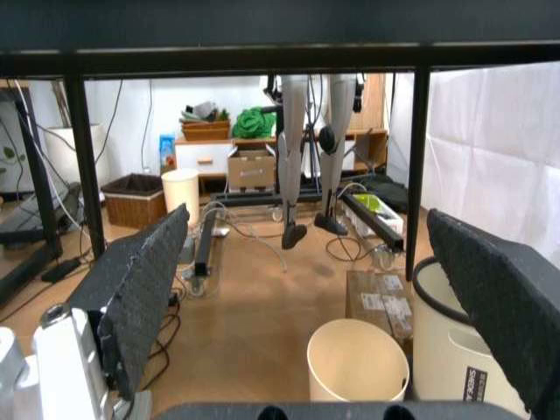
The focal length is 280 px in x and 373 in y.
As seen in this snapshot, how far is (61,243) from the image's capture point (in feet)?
5.850

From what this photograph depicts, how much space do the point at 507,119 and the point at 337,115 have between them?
0.871 meters

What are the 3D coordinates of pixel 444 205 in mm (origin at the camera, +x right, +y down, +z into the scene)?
(1048, -34, 1793)

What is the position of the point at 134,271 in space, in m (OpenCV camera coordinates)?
(-0.041, 0.013, 0.080)

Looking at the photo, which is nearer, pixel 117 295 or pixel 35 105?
pixel 117 295

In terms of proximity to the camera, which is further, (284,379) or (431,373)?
(284,379)

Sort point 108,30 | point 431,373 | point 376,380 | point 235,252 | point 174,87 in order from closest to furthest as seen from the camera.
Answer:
point 108,30, point 431,373, point 376,380, point 235,252, point 174,87

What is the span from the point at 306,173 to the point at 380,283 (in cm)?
147.4

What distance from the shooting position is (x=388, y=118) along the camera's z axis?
7.958ft

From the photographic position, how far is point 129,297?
7.7 centimetres

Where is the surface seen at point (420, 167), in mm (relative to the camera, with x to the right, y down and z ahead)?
(515, -122, 1031)

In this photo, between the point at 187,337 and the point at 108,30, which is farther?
the point at 187,337

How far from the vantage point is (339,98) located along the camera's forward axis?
121.9cm

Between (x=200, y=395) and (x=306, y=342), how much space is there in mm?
410

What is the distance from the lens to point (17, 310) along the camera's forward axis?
4.115 ft

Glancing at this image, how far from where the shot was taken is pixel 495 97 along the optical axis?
143.5 cm

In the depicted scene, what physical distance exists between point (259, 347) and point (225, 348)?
0.428ft

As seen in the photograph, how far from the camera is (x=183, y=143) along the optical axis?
7.441 feet

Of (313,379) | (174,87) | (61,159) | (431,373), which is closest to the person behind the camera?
(431,373)

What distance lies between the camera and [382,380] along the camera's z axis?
722 millimetres

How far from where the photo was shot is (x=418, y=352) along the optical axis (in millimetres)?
570

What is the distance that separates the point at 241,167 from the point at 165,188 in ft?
1.824

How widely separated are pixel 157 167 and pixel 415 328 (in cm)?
249.9
